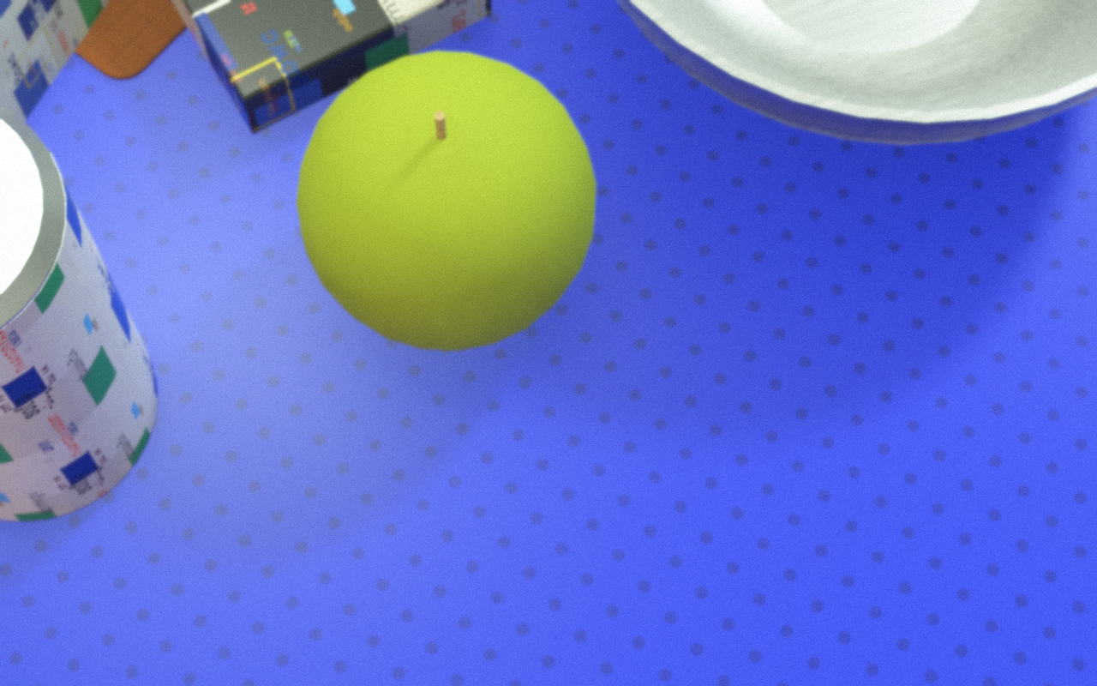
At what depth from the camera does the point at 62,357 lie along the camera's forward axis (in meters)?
0.44

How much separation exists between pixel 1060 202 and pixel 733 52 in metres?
0.10

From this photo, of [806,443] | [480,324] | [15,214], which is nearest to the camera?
[15,214]

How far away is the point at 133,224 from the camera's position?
1.800 ft

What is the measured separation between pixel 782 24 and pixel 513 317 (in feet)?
0.46

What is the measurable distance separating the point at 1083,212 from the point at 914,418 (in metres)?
0.08

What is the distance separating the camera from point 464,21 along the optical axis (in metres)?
0.57

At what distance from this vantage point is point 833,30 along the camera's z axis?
570mm

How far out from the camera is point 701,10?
22.25 inches

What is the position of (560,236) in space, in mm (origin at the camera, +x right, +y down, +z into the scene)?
(3, -27, 489)

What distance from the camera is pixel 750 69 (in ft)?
1.82

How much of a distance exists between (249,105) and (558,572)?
0.16 m

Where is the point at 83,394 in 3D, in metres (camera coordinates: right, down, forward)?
(-0.112, 0.012, 0.462)

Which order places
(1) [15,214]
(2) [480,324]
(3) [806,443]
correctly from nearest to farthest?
(1) [15,214] < (2) [480,324] < (3) [806,443]

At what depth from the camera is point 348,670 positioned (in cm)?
50.1

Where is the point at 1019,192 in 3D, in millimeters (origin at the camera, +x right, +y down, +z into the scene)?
(136, -43, 555)

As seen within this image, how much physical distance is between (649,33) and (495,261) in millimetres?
80

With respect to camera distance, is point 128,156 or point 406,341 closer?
point 406,341

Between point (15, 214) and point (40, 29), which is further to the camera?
point (40, 29)

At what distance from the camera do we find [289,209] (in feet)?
1.81

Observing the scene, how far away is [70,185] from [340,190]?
111 millimetres

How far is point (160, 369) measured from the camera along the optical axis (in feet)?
1.75

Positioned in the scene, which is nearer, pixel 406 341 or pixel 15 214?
pixel 15 214
